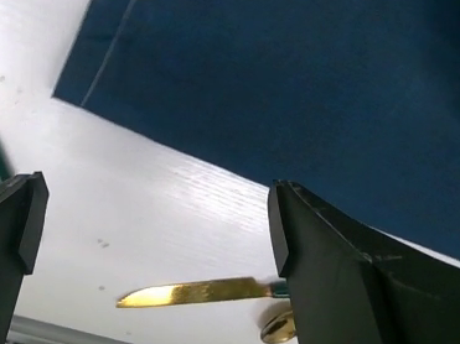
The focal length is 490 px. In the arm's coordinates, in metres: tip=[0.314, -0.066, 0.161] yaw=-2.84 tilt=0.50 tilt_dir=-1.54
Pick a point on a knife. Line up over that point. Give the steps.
Knife: at (225, 290)
Spot straight below the gripper: (128, 65)
Offset right in the picture ≈ 0.066 m
Offset up in the picture ≈ -0.176 m
Picture right, in the arm's axes = (cos(yaw), sin(yaw)) = (cos(-2.84), sin(-2.84)) = (-0.955, -0.297)
Picture up, in the arm's axes = (-sin(yaw), cos(yaw)) = (0.297, -0.955)
Move = offset right * picture right + offset up * picture up = 0.066 * (-0.955, -0.297) + (-0.176) * (0.297, -0.955) = (-0.115, 0.148) m
Target = tip + move = (0.314, -0.066) + (-0.115, 0.148) = (0.199, 0.082) m
Distance to move = sqrt((-0.115)^2 + 0.148^2) = 0.187 m
Lined up to begin with (within 0.02 m)? 0.187 >= 0.02, so no
